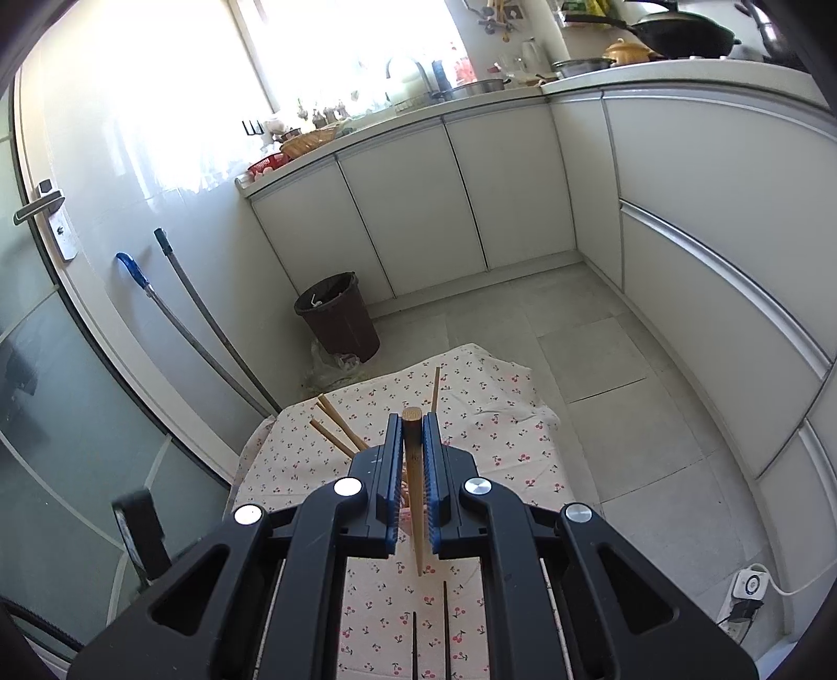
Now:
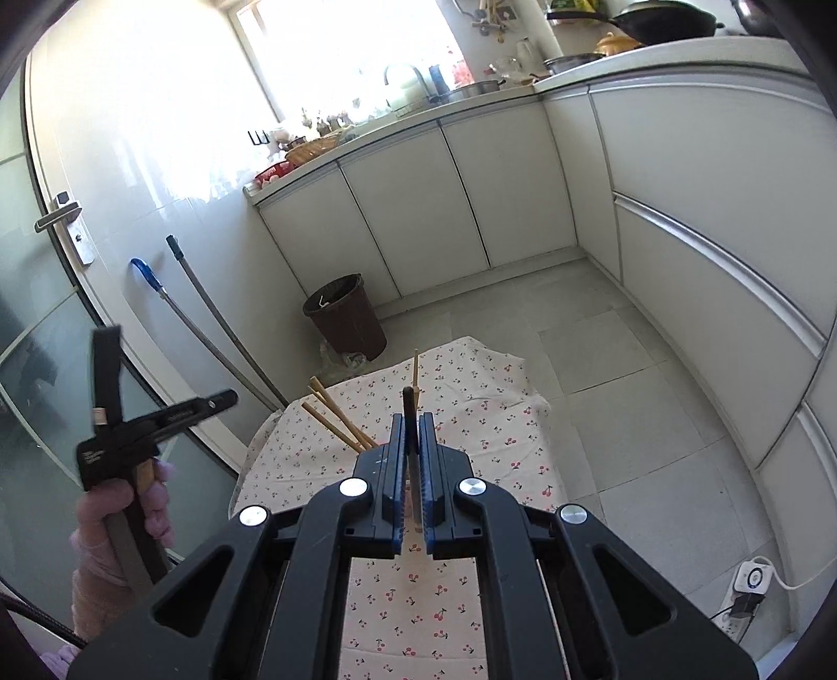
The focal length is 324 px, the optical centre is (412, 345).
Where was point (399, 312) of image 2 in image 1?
[392, 311]
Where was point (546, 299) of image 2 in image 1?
[544, 304]
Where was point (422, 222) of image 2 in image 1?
[420, 221]
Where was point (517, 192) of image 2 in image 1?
[519, 194]
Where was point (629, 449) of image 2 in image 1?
[630, 459]
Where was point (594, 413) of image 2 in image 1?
[595, 422]
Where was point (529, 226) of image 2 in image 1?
[529, 229]
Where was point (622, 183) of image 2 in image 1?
[630, 192]
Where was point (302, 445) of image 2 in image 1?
[299, 456]
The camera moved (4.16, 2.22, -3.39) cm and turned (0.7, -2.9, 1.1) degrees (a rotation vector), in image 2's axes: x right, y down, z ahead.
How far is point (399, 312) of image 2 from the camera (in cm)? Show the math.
In image 1: (392, 311)
Lens distortion: small
With the camera's turn undone = (392, 311) rotated by (-0.7, 2.9, -1.1) degrees = (408, 315)
Disparity in x = 408 − 399 = 9 px, too small to triangulate
Depth ≈ 144.7 cm
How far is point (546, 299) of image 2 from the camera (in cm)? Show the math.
In image 1: (544, 304)
Lens distortion: too large to triangulate
Depth ≈ 113.9 cm
